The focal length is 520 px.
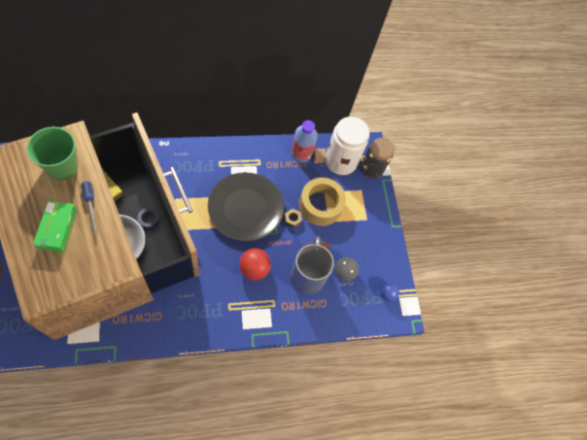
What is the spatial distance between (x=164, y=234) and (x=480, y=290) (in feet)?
4.284

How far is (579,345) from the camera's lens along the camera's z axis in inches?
76.93

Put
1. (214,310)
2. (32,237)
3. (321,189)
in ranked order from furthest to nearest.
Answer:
(321,189) → (214,310) → (32,237)

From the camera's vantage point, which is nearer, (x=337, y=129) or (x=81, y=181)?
(x=81, y=181)

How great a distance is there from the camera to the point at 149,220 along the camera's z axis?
4.026ft

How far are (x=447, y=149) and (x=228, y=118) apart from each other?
103.4 centimetres

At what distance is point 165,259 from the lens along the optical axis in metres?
1.193

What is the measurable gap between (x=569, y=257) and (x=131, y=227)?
1.750 metres

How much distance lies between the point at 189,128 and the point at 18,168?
738 mm

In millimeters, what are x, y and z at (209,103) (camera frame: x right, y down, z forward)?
(-264, -367, 1627)

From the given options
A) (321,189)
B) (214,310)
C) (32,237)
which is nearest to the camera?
(32,237)

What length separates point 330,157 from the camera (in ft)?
4.309

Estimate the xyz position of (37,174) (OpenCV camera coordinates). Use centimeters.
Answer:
(-52.9, -9.4, 106.4)

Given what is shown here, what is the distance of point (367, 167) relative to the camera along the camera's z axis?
132.4cm

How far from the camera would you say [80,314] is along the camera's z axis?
1034 mm

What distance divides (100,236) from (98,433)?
0.913 m

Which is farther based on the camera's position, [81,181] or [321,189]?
[321,189]

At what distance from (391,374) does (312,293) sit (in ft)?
2.533

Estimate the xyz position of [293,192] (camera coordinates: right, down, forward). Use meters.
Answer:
(-0.001, -0.069, 1.318)

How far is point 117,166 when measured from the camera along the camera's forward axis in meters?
1.275

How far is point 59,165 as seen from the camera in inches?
39.28

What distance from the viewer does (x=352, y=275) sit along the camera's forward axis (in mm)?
1197
